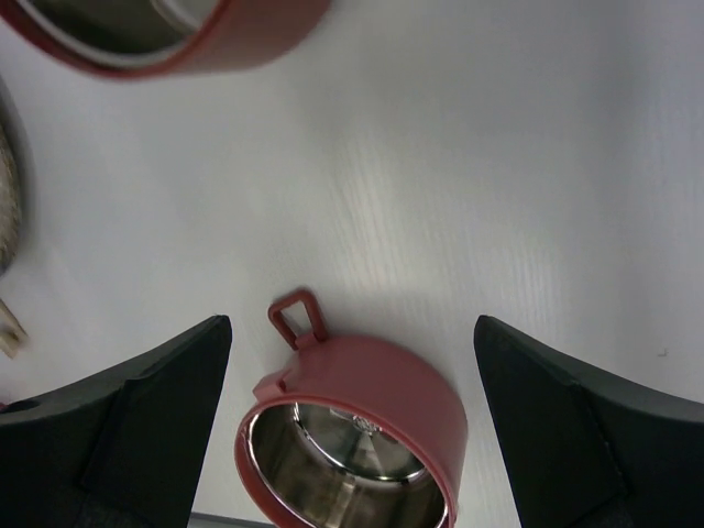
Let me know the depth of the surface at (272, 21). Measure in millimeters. I'd say 172 mm.
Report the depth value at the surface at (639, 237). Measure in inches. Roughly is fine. It's roughly 8 in from the lens.
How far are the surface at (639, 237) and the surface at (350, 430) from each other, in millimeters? It's about 228 mm.
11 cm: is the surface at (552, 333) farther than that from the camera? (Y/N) Y
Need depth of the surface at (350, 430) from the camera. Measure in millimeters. It's about 322 mm away.
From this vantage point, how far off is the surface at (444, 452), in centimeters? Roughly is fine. It's roughly 24 cm from the lens.
